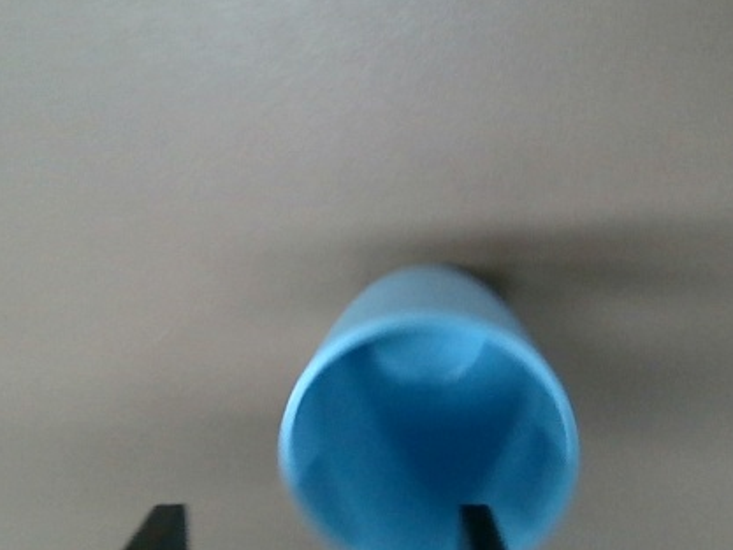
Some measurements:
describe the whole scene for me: A blue cup sits on a plain grey-brown surface, with its open rim facing the camera. Two dark gripper fingertips show at the bottom edge, one of them in front of the cup. The image is a bit blurry, with soft shadows on the surface.
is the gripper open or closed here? Open, fingers apart
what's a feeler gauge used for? It's used to measure small gaps between two parts, such as valve clearance.
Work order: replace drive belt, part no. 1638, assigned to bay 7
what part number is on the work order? The part number is 1638.
I'd like the distance from the camera to the spot at pixel <174, 448>. In centimeters, please. No need to be exact. Don't use digits. Twenty-nine centimetres.
Find the depth of the blue cup at <428, 419>. In centimeters, please. No need to be exact. Don't use digits. Twenty-six centimetres.
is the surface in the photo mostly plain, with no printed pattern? Yes, it's a plain greyish surface with no printed pattern.
